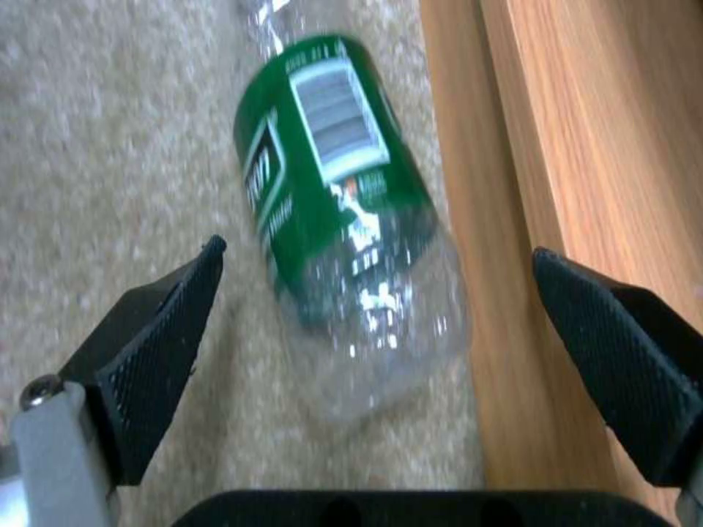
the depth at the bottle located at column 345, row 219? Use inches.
3.9 in.
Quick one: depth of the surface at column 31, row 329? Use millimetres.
118 mm.
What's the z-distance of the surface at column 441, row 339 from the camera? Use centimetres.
10.6 cm.
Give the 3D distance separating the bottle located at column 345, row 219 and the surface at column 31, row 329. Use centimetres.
11.0 cm.
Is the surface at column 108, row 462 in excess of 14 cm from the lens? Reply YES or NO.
NO.
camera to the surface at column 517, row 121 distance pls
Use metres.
0.135 m.
